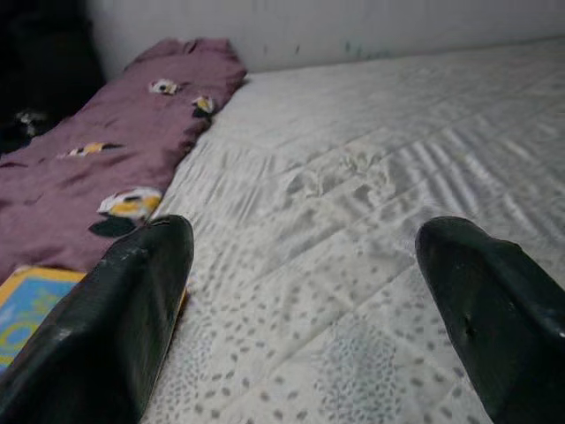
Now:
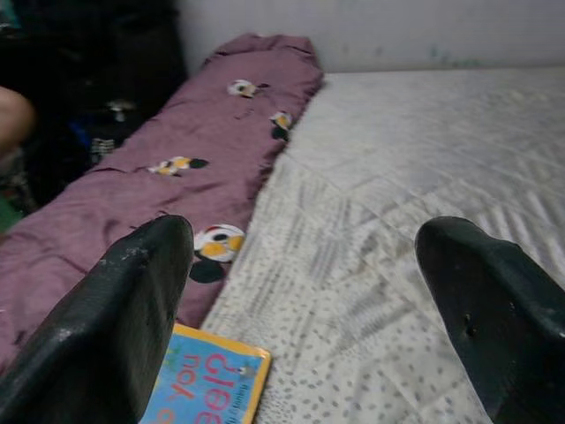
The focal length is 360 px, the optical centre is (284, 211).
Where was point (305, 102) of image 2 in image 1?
[229, 94]
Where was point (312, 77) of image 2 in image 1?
[235, 72]
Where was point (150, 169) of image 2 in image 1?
[58, 156]
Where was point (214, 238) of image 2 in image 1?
[125, 200]
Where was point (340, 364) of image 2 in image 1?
[266, 285]
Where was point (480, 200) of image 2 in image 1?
[401, 140]
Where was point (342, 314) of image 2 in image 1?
[267, 242]
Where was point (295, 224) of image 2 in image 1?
[217, 182]
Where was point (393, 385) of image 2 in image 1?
[325, 291]
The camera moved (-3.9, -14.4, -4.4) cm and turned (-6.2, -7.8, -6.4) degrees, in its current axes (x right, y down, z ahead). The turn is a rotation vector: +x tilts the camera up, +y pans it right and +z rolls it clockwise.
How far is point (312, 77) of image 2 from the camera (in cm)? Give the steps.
Match in image 1: (235, 72)
Lens distortion: small
Corrected for the turn = (235, 72) rotated by (6.2, 7.8, 6.4) degrees = (302, 24)
Disparity in y = 24 − 77 = -53 px
Pixels from centre = 24 − 211 = -187 px
Depth = (focal length × move down − pixels from centre × move ahead) / disparity = (360 × (-14.4) − (-187) × (-4.4)) / (-53) = (-5184 − 822.8) / (-53) = -6006.8 / (-53) = 113.3 cm
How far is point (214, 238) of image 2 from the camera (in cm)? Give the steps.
Match in image 1: (125, 200)
Lens distortion: small
Corrected for the turn = (125, 200) rotated by (6.2, 7.8, 6.4) degrees = (183, 148)
Disparity in y = 148 − 238 = -90 px
Pixels from centre = 148 − 211 = -63 px
Depth = (focal length × move down − pixels from centre × move ahead) / disparity = (360 × (-14.4) − (-63) × (-4.4)) / (-90) = (-5184 − 277.2) / (-90) = -5461.2 / (-90) = 60.7 cm
